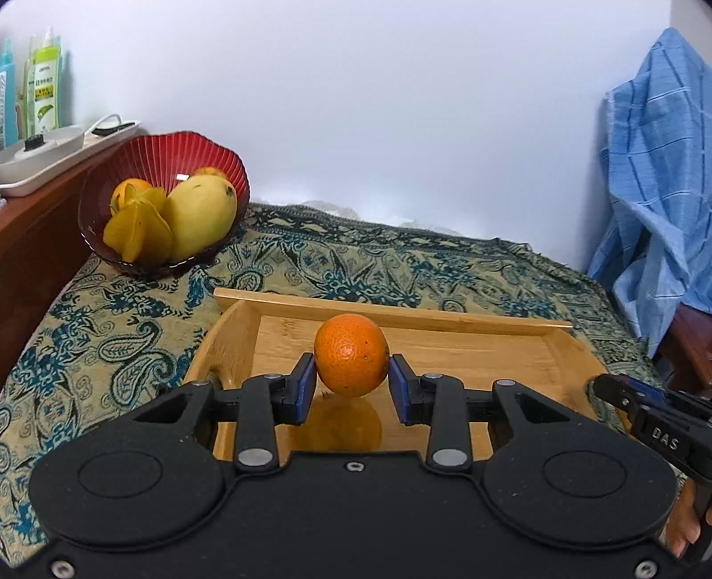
Out of the spot at <103, 284> and the spot at <250, 56>, the one further from the camera is the spot at <250, 56>.
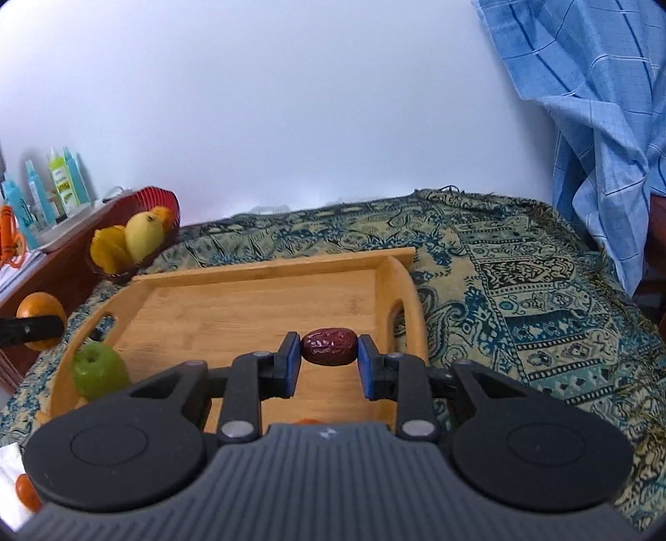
Out of the spot at <435, 479> and the spot at <324, 114>, the one further from the camera is the spot at <324, 114>.
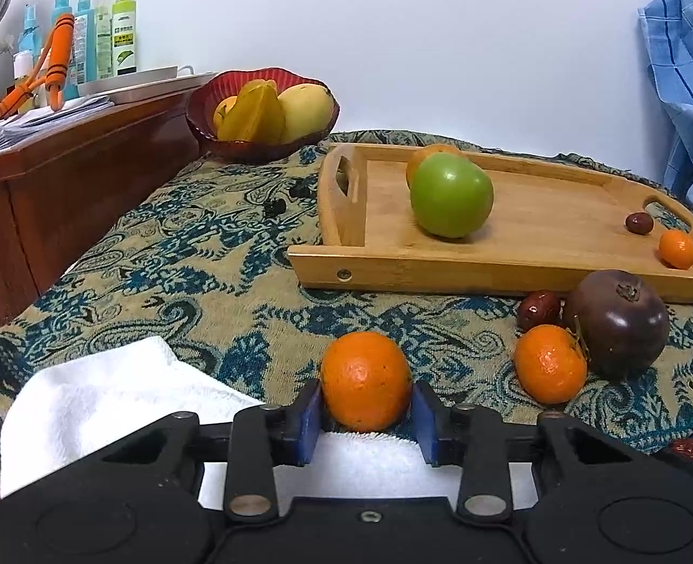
Out of the spot at <448, 90> and the spot at <124, 82>, the one further from the camera is the spot at <448, 90>.
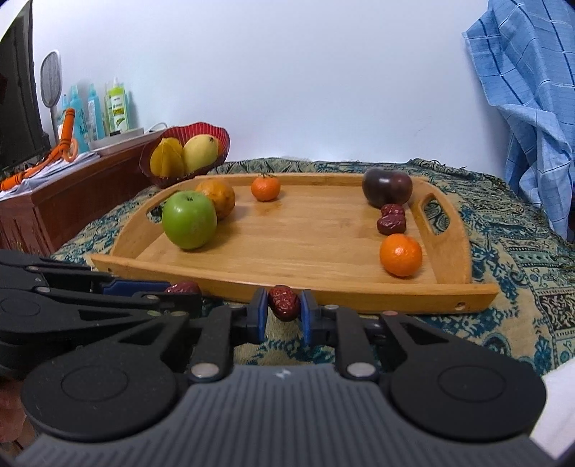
Out of the spot at <298, 400> and the spot at <514, 224>, the one further from the camera is the spot at <514, 224>.
